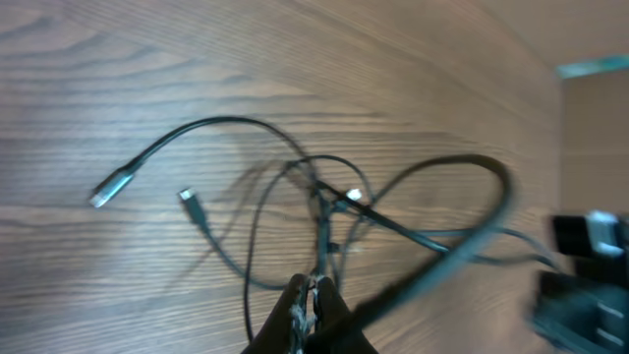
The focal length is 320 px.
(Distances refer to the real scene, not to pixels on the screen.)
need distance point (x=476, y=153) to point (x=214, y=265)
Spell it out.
nineteen inches
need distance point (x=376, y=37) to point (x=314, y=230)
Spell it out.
ten inches
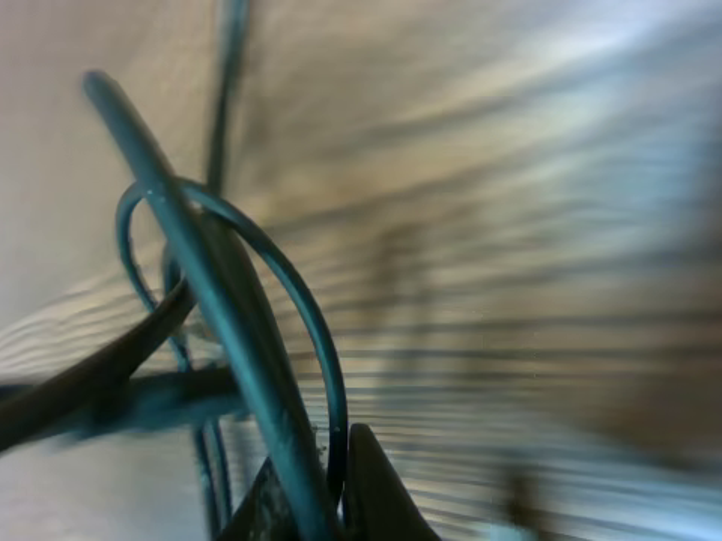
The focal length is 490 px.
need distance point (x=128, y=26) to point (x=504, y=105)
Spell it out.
six inches
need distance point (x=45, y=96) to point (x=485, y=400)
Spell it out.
nine inches
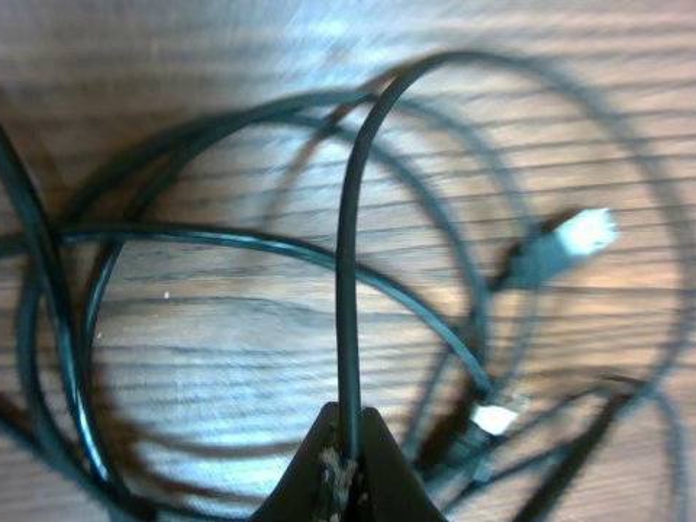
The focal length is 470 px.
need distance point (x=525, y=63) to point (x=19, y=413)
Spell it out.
six inches
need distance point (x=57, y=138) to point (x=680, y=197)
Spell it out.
seven inches
